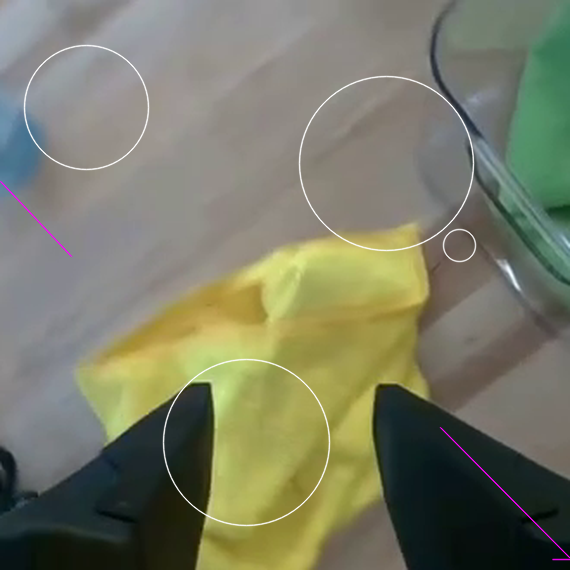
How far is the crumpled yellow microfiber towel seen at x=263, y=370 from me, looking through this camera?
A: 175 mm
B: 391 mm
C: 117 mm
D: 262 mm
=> D: 262 mm
